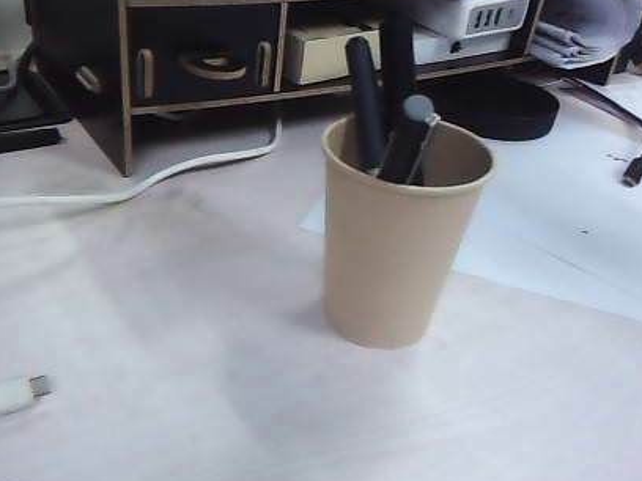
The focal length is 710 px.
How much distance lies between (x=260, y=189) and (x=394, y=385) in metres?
0.181

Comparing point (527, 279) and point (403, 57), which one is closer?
point (403, 57)

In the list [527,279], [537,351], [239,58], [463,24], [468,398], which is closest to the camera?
[468,398]

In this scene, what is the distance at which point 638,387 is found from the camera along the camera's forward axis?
0.338 m

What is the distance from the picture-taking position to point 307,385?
311mm

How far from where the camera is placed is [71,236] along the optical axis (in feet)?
1.261

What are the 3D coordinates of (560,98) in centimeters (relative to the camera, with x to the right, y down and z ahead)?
(21.4, -12.7, 65.2)

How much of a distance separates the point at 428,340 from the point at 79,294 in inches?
6.73

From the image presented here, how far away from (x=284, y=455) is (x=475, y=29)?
39.9cm

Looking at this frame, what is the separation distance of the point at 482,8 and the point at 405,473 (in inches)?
15.39

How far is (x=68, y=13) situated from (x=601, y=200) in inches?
14.77

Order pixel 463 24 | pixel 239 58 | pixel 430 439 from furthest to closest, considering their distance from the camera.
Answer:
pixel 463 24
pixel 239 58
pixel 430 439

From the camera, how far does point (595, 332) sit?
370 millimetres

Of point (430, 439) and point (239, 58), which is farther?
point (239, 58)

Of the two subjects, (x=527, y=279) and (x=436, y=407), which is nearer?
(x=436, y=407)

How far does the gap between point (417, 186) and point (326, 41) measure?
0.783 feet

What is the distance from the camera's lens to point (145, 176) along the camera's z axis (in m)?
0.449

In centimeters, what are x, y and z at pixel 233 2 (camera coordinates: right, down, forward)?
(-5.2, -14.2, 42.4)

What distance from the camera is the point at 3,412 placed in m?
0.275

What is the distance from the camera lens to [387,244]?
0.298 metres

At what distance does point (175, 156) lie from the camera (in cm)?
47.6

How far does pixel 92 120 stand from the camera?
47.3 cm

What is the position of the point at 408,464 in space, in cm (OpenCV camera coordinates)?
(3.4, 8.8, 28.3)
